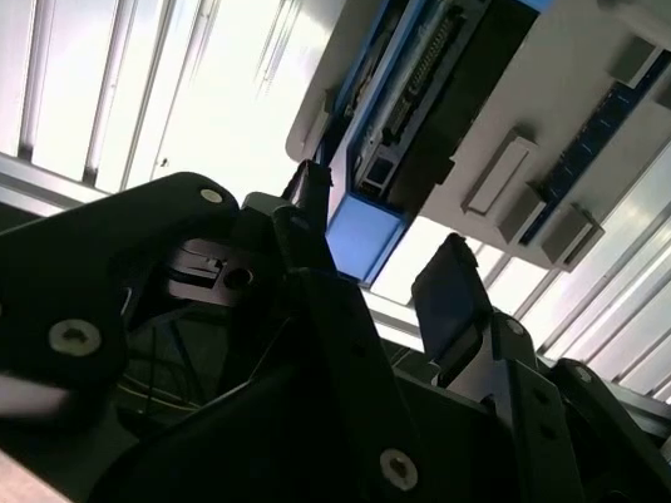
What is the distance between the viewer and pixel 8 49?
28.2 centimetres

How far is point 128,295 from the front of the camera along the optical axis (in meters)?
0.090

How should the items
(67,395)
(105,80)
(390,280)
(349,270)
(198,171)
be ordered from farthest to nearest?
(390,280)
(198,171)
(105,80)
(349,270)
(67,395)

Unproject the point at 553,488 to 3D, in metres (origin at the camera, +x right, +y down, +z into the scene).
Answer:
(0.033, 0.036, 0.074)

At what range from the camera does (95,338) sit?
68mm

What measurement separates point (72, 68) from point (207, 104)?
0.256 feet

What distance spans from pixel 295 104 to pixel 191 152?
0.073 metres

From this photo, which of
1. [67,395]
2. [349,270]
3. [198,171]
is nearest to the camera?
[67,395]

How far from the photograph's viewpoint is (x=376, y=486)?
2.42 inches

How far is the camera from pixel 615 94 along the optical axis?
0.274 meters

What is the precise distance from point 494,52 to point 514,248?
0.745 ft

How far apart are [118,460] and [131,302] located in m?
0.035

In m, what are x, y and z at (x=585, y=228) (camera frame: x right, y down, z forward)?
(0.155, -0.014, 0.303)

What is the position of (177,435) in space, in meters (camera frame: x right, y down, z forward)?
(-0.021, 0.025, 0.067)

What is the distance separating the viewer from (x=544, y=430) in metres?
0.087

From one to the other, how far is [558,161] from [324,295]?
0.259 m

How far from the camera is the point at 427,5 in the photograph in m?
0.154

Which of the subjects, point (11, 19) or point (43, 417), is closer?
point (43, 417)

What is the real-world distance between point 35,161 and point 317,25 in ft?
0.647

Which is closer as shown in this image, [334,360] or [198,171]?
[334,360]

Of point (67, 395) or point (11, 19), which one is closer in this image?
point (67, 395)

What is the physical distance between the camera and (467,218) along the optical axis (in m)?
0.325

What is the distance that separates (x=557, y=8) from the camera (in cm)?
25.8
